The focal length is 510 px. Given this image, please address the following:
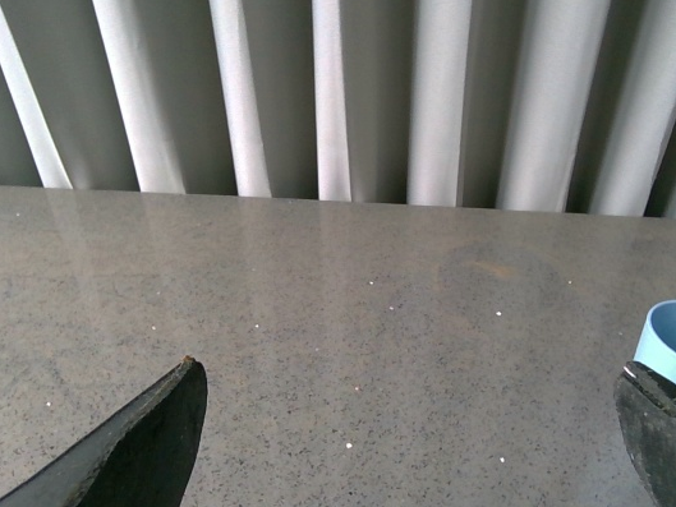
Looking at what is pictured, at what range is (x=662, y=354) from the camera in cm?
31.3

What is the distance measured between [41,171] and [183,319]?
0.448m

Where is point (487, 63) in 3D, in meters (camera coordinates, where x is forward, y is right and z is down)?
(0.624, 0.184, -0.234)

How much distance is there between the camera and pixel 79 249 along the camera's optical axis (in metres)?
0.642

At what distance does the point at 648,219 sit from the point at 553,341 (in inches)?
14.20

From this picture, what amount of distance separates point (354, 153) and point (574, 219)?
32.5 cm

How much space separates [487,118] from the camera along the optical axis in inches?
26.26

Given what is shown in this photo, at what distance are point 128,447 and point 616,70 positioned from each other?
0.712 metres

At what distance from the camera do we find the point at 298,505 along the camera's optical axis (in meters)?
0.331

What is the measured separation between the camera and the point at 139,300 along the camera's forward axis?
1.776 feet

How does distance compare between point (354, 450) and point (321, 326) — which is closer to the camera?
point (354, 450)

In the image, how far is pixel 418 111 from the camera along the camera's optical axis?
66.2 cm

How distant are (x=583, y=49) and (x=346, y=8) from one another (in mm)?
276

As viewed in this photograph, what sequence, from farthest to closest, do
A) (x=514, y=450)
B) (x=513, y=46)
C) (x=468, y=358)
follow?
(x=513, y=46) > (x=468, y=358) > (x=514, y=450)

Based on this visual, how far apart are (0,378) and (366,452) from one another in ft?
1.051

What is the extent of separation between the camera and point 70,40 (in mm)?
687

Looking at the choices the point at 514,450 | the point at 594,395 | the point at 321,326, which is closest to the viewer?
the point at 514,450

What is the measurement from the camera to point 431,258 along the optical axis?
0.614 meters

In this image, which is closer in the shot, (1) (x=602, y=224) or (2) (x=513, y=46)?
(2) (x=513, y=46)

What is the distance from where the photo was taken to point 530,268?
0.590m

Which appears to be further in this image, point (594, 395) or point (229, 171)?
point (229, 171)

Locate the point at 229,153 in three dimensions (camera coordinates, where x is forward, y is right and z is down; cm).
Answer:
(77.8, -16.3, -14.9)

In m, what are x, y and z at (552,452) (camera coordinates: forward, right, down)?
(0.363, 0.158, 0.147)
